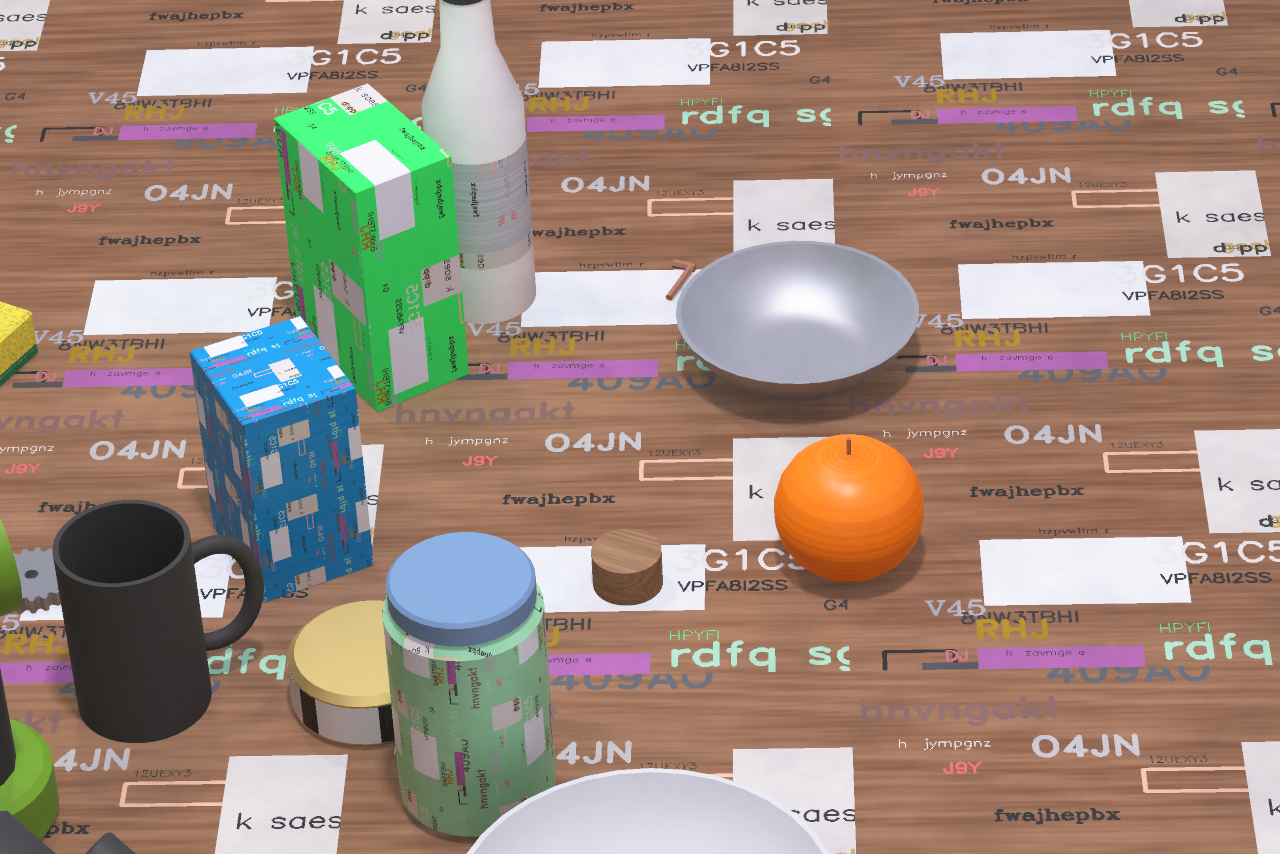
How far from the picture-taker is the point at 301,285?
2.304 metres

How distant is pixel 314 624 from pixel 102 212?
477 mm

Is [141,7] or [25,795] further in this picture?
[141,7]

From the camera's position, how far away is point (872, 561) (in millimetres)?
2102

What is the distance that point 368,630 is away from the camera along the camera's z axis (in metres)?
2.068

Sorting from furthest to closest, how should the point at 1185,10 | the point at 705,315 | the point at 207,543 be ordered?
the point at 1185,10
the point at 705,315
the point at 207,543

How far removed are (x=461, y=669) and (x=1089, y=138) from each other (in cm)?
74.0

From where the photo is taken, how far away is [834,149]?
2.477m

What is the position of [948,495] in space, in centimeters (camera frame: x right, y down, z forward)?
(17.4, 3.9, 219.6)

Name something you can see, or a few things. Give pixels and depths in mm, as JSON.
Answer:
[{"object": "bowl", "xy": [797, 318], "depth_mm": 2327}, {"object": "jar", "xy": [468, 680], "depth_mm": 1918}]

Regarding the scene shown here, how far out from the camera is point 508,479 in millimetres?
2222

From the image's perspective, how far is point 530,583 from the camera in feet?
6.312

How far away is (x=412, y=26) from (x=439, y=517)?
1.724 ft

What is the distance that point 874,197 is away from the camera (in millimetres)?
2432

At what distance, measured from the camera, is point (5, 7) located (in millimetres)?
2651

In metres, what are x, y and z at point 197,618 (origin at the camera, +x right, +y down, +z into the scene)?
(-0.232, 0.100, 2.042)

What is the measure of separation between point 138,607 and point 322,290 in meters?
0.334

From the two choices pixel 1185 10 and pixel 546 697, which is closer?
pixel 546 697
